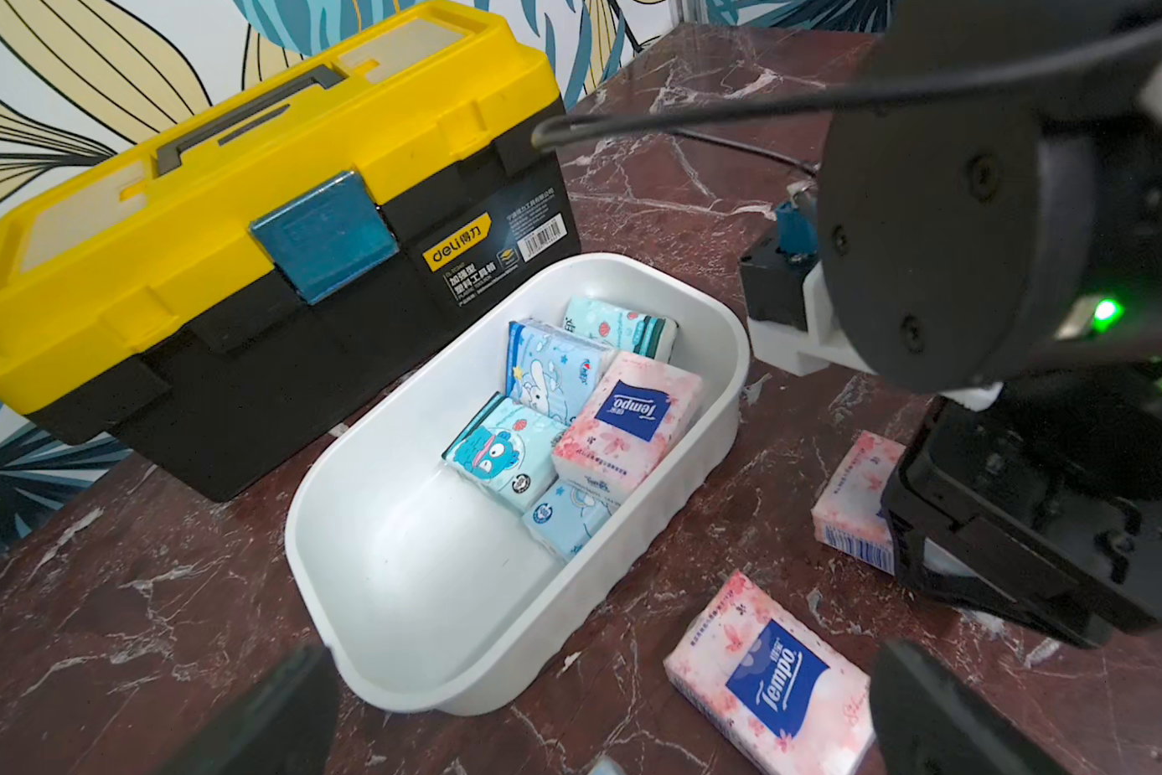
Q1. Across the image, toward the pink pocket tissue packet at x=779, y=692, which way does the white storage box at x=444, y=605 need to go? Left or right? Return JSON.
A1. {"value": "right"}

Q2. Check this for me: is the pink pocket tissue packet narrower than 3.3 cm? Return JSON.
A2. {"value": false}

